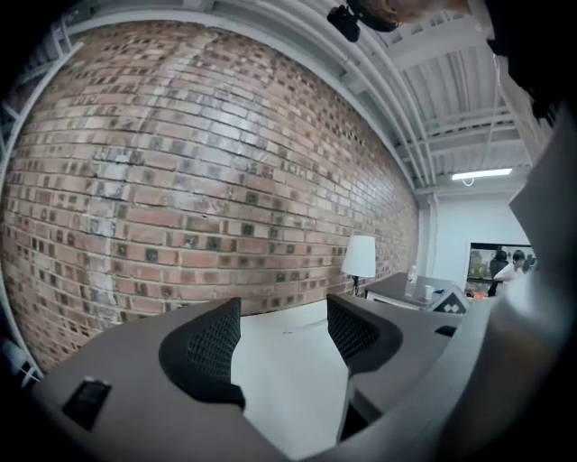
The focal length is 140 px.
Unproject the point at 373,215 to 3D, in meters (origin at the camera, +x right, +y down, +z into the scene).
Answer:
(0.739, -0.126, 1.027)

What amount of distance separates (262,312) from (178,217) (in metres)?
0.49

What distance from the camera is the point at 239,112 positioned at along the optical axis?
1.455ft

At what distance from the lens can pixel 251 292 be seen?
1.635 feet

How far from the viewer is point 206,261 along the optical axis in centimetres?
41.3

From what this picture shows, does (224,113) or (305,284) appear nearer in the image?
(224,113)

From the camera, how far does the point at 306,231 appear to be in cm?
63.7

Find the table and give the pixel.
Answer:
(289, 380)

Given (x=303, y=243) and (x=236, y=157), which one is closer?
(x=236, y=157)

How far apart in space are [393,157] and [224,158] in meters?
2.15

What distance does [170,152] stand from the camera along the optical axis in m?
0.33

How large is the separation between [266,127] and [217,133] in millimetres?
216

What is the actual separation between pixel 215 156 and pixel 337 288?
3.032 ft

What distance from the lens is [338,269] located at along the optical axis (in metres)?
0.78

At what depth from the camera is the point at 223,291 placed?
1.451 ft

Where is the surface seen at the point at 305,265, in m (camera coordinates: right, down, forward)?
(0.093, 0.172, 0.639)

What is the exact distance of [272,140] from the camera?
1.741 feet

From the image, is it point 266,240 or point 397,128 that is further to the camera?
point 397,128
